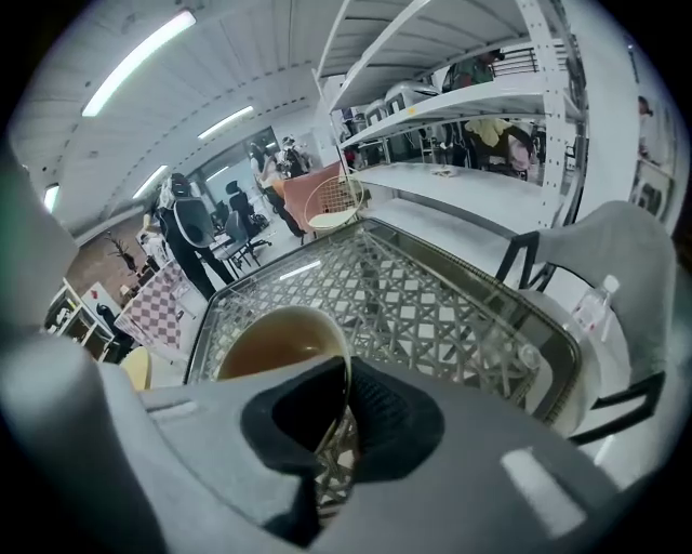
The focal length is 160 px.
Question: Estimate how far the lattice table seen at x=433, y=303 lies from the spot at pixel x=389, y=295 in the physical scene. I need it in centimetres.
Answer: around 7.3 centimetres

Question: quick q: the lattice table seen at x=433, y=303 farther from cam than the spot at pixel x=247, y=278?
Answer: no

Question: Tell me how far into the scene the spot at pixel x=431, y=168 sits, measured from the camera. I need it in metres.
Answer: around 1.064 metres

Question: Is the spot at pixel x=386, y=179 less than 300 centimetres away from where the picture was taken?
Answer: yes

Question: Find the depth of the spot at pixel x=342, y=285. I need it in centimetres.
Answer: around 33.4 centimetres

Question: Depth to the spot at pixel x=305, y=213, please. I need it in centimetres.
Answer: around 133.5 centimetres

